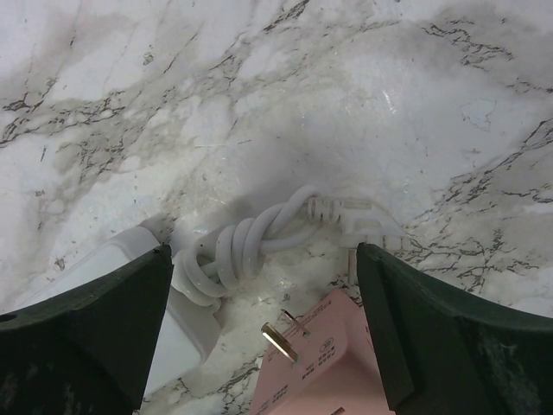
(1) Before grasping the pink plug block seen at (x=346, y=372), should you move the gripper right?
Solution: Yep.
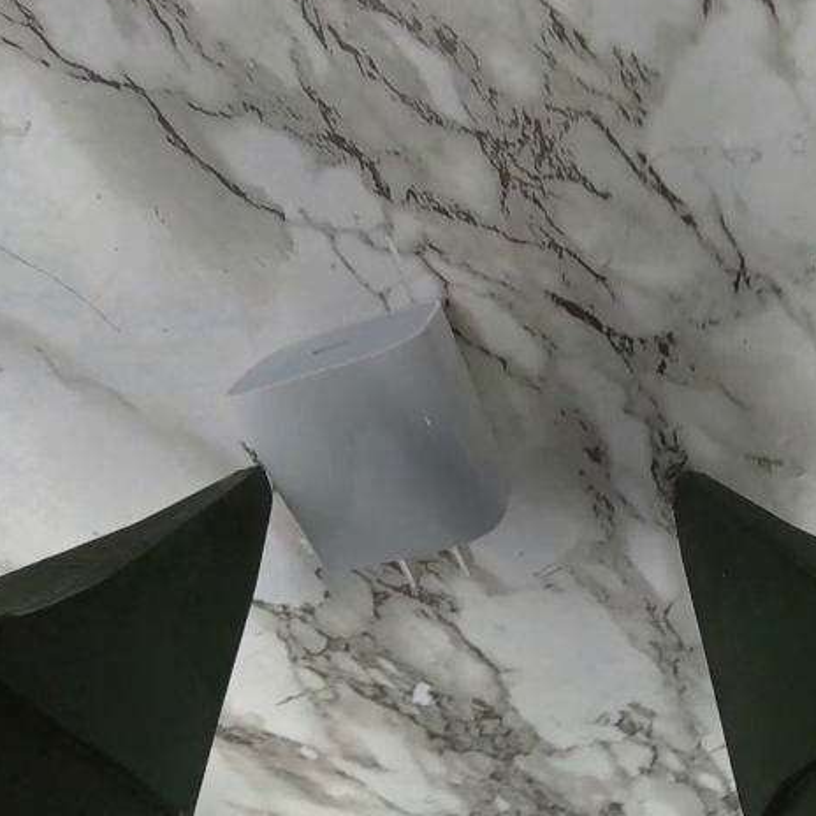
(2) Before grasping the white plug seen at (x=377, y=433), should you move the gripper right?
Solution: Nope.
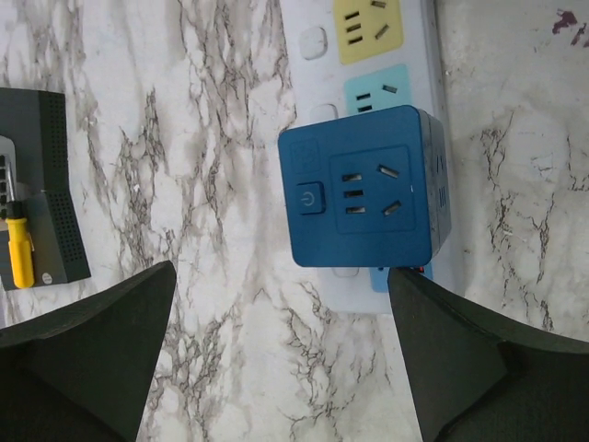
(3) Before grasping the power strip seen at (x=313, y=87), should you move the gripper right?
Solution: Yep.
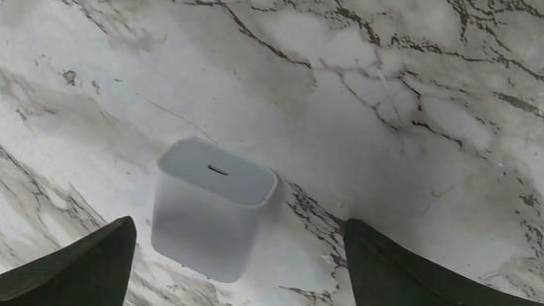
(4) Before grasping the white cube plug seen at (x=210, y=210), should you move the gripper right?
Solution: Nope.
